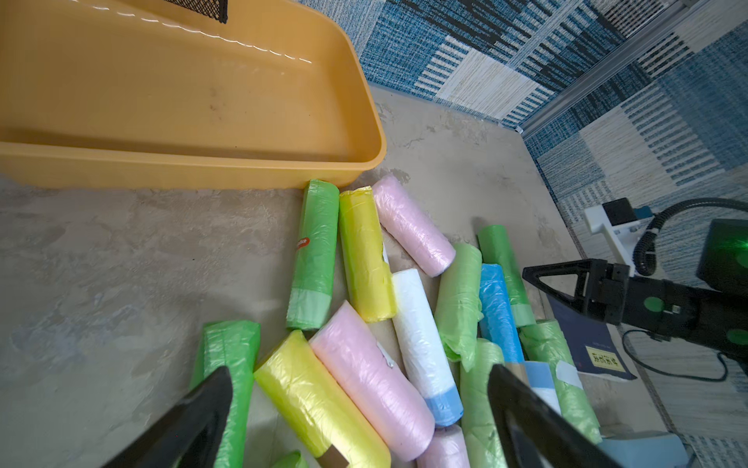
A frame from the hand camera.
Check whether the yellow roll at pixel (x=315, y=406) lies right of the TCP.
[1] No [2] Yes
[1] No
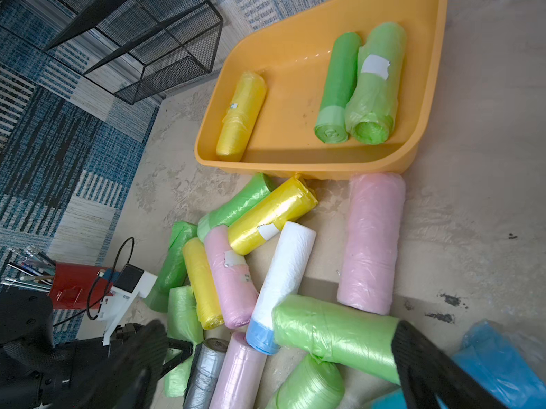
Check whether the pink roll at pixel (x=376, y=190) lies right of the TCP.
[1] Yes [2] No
[1] Yes
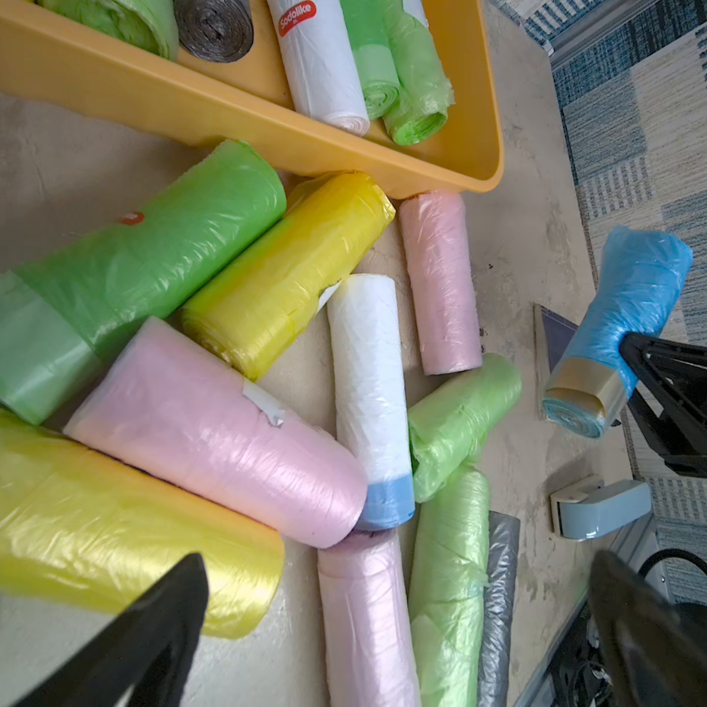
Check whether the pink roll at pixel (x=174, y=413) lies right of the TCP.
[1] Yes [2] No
[2] No
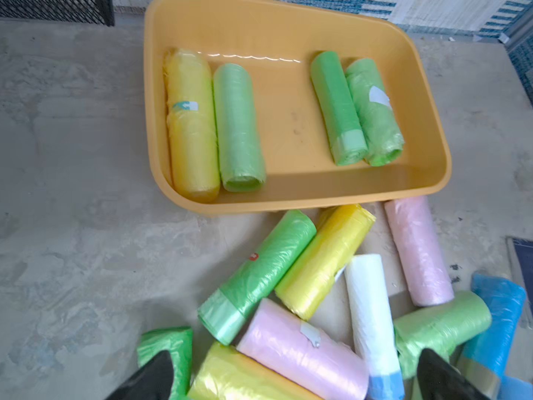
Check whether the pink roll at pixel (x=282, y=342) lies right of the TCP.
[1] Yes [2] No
[2] No
